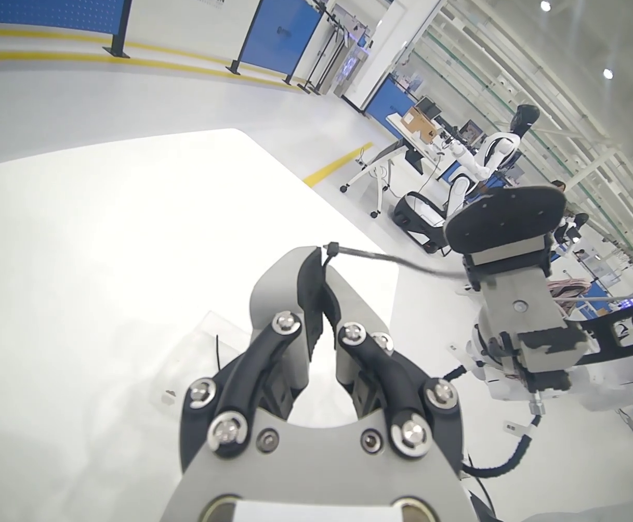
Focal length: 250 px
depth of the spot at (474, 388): 1.723 meters
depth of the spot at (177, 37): 2.190 meters
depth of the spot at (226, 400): 0.065 meters
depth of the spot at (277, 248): 0.471 meters
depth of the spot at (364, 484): 0.049 meters
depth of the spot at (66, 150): 0.339 meters
